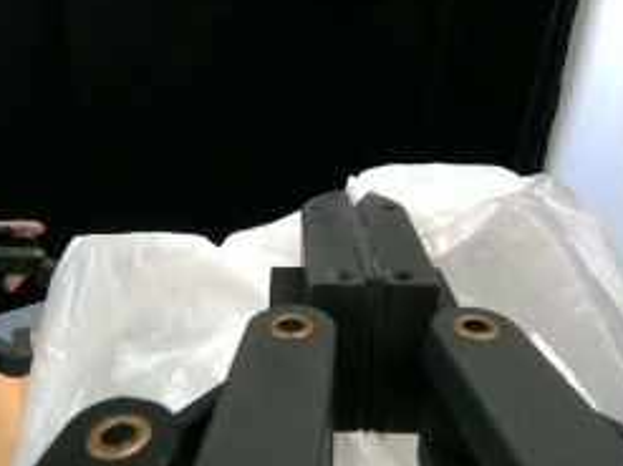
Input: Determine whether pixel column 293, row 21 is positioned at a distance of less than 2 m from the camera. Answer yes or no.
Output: Yes.
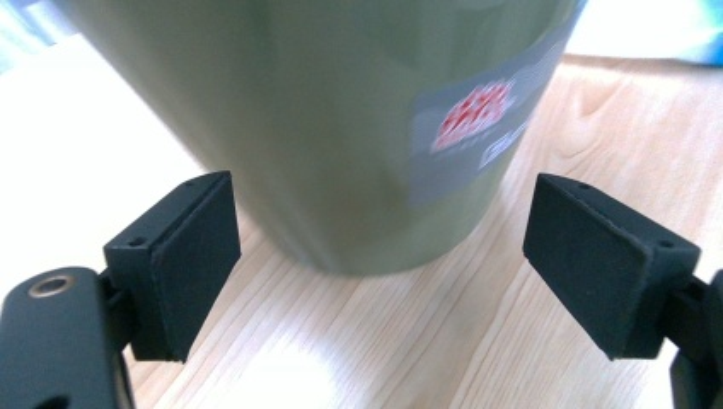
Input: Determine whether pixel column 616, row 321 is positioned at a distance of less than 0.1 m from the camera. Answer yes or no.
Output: Yes.
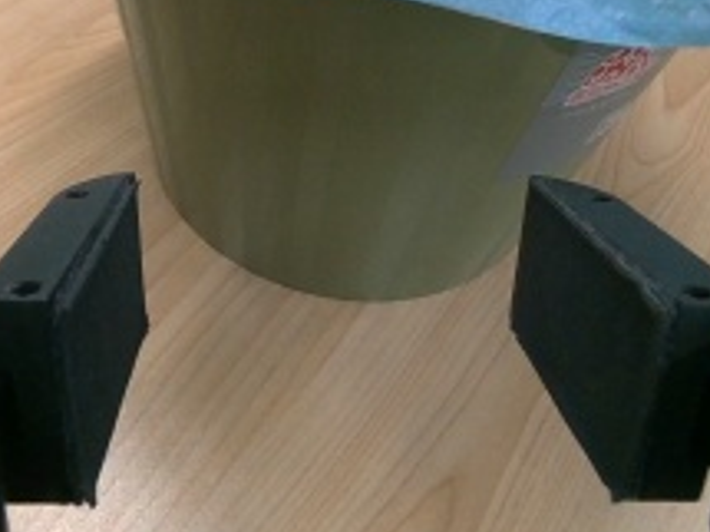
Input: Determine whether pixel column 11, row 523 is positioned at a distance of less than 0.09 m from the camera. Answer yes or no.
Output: No.
